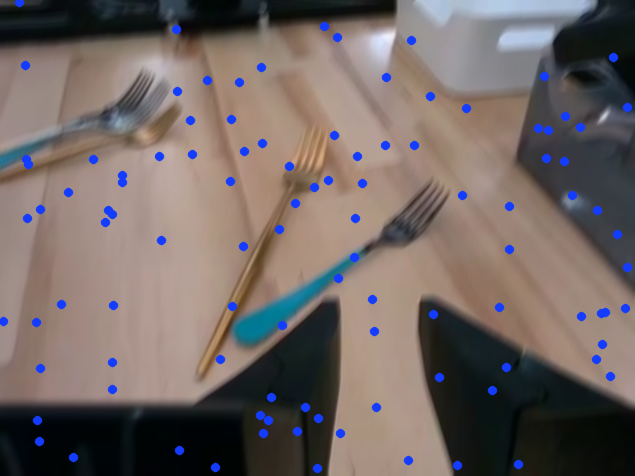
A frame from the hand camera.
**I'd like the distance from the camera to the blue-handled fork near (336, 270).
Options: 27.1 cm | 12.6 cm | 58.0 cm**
27.1 cm

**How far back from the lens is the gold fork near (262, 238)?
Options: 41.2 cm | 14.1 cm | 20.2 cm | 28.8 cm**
28.8 cm

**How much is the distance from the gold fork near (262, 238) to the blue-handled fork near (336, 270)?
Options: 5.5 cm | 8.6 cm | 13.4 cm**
5.5 cm

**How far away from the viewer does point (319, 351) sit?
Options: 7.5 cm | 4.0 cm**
7.5 cm

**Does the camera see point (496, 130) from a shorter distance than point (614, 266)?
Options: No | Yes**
No

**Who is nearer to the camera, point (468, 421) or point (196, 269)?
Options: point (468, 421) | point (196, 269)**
point (468, 421)

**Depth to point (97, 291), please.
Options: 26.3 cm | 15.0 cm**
26.3 cm

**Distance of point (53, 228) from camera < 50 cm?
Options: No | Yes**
Yes

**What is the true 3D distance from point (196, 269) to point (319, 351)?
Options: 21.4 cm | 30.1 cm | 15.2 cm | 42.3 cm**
21.4 cm

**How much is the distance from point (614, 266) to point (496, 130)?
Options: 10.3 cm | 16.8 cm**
16.8 cm

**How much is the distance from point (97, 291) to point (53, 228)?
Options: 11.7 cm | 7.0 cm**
7.0 cm

